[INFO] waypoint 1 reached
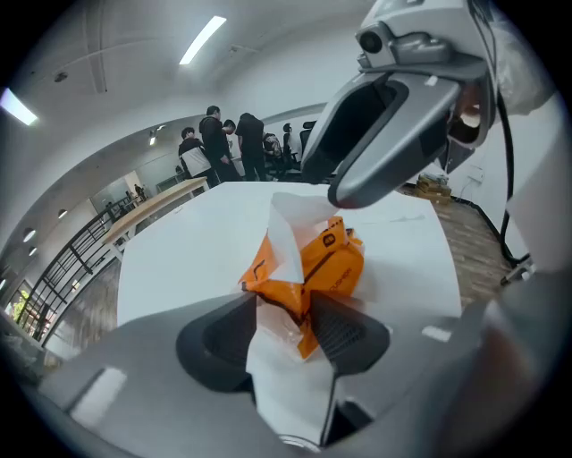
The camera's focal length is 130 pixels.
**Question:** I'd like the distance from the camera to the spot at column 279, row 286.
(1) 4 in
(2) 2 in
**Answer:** 1

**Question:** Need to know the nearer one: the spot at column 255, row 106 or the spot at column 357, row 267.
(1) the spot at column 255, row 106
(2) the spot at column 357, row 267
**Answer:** 2

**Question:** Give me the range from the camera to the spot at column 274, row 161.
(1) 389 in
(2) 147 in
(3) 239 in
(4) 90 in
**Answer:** 4

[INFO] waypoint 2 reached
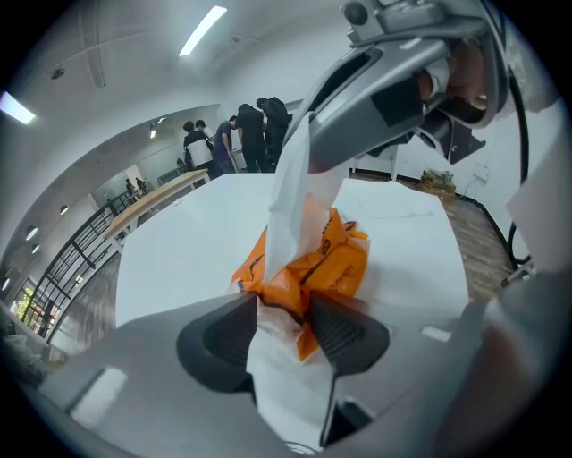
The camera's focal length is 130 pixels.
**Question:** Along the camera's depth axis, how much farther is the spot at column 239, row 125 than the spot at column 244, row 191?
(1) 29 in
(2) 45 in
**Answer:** 2

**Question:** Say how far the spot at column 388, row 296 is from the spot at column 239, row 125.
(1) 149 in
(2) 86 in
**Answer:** 2

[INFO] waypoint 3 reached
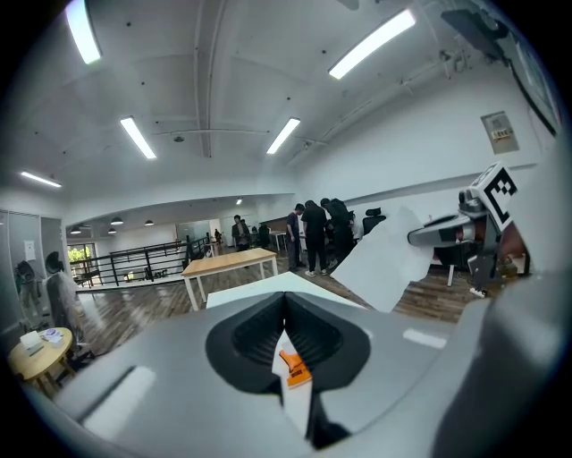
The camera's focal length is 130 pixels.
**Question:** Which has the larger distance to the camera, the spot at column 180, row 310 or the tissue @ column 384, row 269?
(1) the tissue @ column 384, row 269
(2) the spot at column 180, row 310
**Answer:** 2

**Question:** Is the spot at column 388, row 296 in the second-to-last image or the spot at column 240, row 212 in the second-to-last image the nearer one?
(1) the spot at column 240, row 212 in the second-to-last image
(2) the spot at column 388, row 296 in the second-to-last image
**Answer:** 2

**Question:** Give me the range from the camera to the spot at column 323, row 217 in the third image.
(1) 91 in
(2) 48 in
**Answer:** 1

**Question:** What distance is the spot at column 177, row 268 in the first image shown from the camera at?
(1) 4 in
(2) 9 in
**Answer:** 2

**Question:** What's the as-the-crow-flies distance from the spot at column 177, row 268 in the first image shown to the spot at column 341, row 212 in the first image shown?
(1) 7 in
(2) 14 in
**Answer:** 2

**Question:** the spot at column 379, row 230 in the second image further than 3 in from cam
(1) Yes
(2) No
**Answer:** 1

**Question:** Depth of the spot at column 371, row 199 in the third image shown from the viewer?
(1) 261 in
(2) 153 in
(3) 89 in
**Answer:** 3

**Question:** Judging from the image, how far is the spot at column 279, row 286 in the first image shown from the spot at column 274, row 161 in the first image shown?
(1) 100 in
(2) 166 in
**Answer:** 1

